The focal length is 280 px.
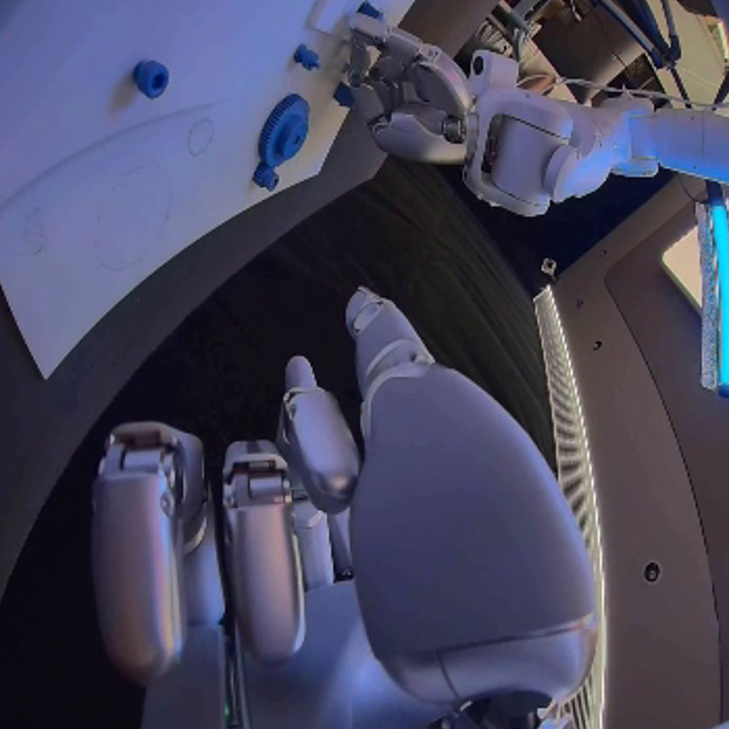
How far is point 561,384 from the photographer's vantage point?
1736 mm

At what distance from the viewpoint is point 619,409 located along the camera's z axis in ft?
4.199

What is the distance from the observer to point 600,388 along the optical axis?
1472mm

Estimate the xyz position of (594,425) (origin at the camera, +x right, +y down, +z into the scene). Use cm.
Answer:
(145.2, 26.3, 138.7)

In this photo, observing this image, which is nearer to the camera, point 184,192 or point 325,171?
point 184,192

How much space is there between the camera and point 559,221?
2.166 m

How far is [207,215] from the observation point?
0.748 ft

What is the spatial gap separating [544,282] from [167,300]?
116.69 inches

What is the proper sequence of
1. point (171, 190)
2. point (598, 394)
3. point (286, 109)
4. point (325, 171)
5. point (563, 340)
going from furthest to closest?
point (563, 340)
point (598, 394)
point (325, 171)
point (286, 109)
point (171, 190)

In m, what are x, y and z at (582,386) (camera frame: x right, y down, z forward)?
(1.535, 0.076, 1.621)

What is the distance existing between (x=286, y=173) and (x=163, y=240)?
0.183m

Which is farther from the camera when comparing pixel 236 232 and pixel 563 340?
pixel 563 340

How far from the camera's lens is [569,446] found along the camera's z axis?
1414 mm

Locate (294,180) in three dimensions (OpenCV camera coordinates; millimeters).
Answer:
(-96, -204, 355)

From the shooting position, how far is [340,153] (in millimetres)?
460

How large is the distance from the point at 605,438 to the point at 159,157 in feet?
6.543

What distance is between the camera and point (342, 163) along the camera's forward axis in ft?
1.662

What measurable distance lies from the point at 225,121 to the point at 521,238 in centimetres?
277.2

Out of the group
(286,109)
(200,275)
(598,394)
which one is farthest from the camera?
(598,394)

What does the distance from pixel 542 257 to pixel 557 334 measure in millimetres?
685

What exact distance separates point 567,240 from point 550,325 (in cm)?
76.4

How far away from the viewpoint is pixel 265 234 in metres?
0.419

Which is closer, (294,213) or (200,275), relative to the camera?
(200,275)
